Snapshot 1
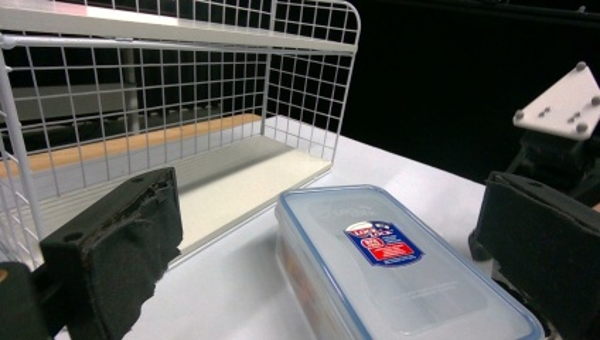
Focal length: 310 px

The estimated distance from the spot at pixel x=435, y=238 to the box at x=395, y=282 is 0.076 m.
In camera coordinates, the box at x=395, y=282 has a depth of 0.207 m.
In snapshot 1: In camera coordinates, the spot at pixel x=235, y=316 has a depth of 0.241 m.
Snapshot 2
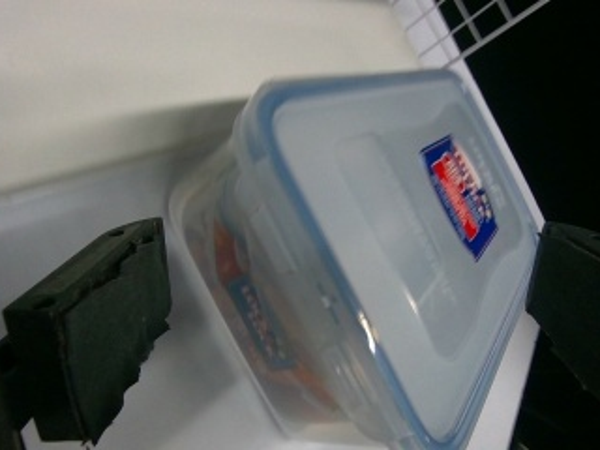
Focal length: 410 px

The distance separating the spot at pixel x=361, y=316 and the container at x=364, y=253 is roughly 0.020 m.
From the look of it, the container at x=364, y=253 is 0.123 m from the camera.
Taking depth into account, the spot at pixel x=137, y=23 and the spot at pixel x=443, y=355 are 0.174 m apart.
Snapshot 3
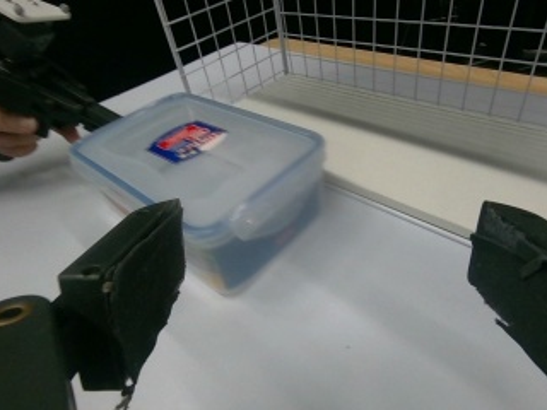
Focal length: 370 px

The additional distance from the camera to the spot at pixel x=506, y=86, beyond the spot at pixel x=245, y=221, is 0.169 m.
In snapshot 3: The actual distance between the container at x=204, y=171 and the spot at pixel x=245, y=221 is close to 0.059 m.
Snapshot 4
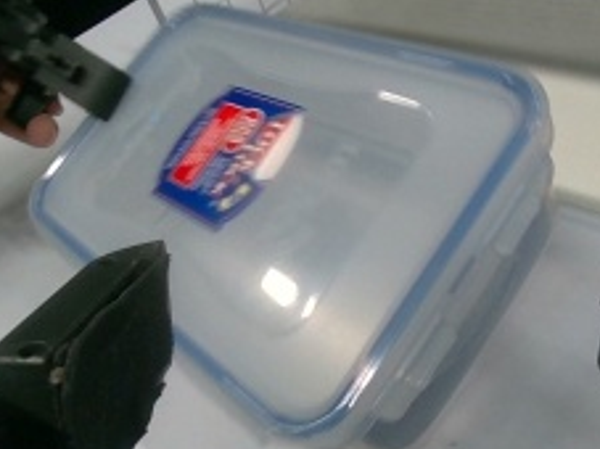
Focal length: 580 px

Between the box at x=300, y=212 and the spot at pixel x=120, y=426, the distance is 0.122 m.
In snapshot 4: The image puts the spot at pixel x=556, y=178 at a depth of 0.243 m.
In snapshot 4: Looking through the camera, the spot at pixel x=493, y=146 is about 0.176 m away.
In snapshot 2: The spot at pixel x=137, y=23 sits 0.169 m from the camera.
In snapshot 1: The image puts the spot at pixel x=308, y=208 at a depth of 0.276 m.
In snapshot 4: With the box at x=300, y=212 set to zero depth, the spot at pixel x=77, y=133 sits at 0.073 m.
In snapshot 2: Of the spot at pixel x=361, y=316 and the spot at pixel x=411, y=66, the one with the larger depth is the spot at pixel x=411, y=66.
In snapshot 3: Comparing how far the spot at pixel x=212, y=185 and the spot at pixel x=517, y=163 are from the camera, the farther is the spot at pixel x=517, y=163.
